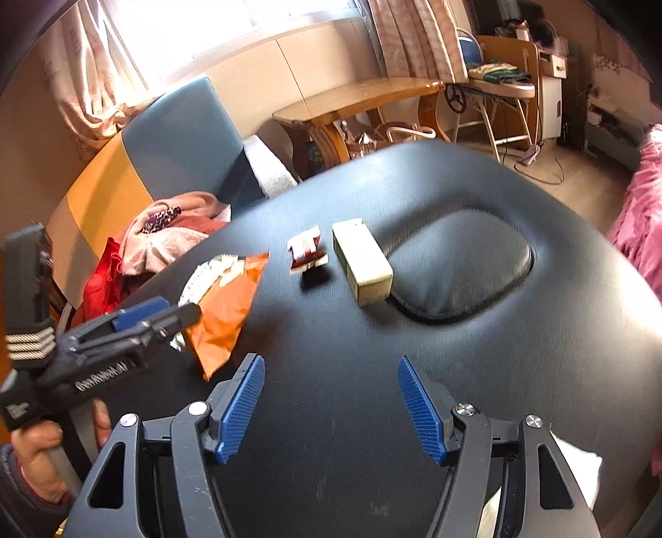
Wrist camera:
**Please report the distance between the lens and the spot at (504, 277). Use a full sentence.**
The distance from the camera to the spot at (504, 277) is 18.4 cm.

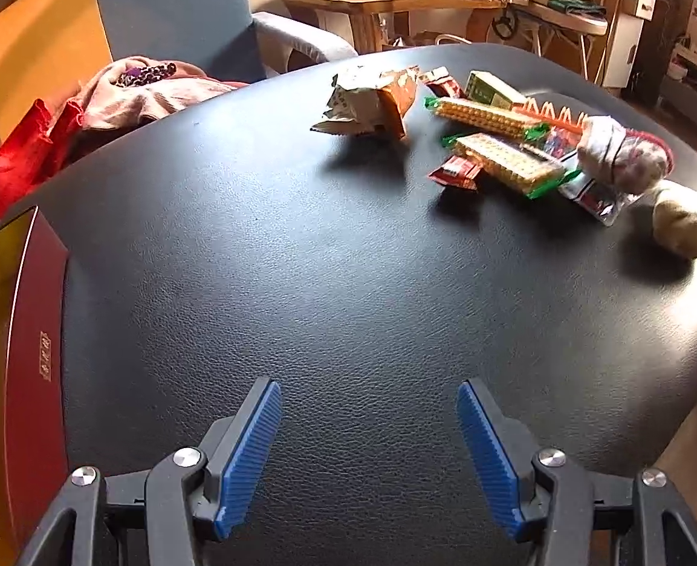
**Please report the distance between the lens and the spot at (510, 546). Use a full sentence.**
The distance from the camera to the spot at (510, 546) is 12.2 cm.

